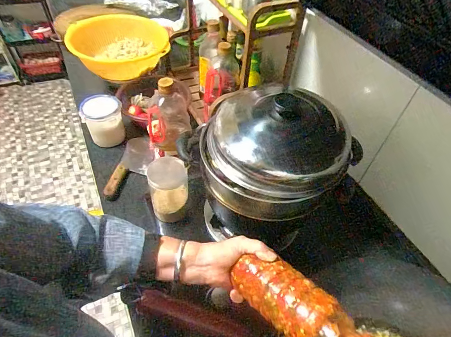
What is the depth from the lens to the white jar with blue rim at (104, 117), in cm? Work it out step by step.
Opposite edges: (102, 94), (102, 147)
True span across the view ≈ 14.8 cm
Span in pixels = 147 - 94 = 53 px
Focal length ≈ 300 px
Distance from the camera = focal length × true span / span in pixels = 300 × 14.8 / 53 = 83.8 cm
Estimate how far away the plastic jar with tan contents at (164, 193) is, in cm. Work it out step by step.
Opposite edges: (163, 156), (176, 221)
True span across the view ≈ 14.8 cm
Span in pixels = √((176 - 163)² + (221 - 156)²) = 66 px
Distance from the camera = focal length × true span / span in pixels = 300 × 14.8 / 66 = 67.3 cm
